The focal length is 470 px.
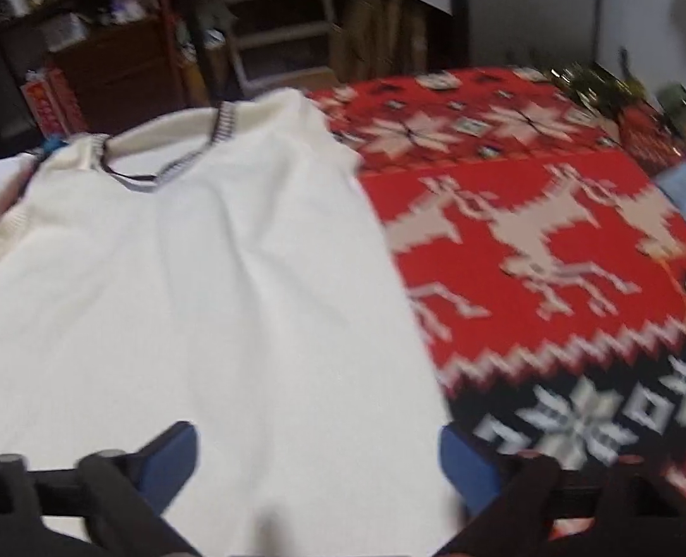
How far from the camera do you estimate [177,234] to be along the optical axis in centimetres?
36.5

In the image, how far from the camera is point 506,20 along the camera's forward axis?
1.400 m

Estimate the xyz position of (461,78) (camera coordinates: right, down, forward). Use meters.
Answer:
(0.146, -0.246, 0.527)

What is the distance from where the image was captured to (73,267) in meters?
0.359

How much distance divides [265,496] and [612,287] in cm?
24.6

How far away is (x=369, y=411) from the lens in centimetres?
23.5

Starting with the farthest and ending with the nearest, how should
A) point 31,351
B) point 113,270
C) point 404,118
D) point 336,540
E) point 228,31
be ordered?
point 228,31 > point 404,118 > point 113,270 > point 31,351 > point 336,540

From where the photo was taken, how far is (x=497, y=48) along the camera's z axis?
1482mm

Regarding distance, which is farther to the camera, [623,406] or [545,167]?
[545,167]

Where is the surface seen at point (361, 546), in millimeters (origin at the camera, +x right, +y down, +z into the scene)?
(10, 120, 186)

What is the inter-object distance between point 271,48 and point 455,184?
172.6cm

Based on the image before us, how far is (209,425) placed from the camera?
239 millimetres

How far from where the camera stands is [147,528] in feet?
0.188

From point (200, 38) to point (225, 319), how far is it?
4.960ft

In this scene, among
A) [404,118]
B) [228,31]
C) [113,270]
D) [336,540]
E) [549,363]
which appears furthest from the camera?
[228,31]

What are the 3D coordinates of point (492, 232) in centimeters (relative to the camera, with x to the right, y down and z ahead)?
(10.7, -3.4, 32.5)

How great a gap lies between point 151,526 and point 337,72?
190.4 cm

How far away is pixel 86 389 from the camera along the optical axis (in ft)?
0.872

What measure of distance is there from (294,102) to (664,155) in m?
1.052

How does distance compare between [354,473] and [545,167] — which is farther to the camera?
[545,167]

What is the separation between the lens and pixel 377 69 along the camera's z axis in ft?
5.310

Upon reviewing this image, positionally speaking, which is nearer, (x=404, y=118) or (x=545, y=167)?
(x=545, y=167)

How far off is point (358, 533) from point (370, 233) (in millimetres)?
205
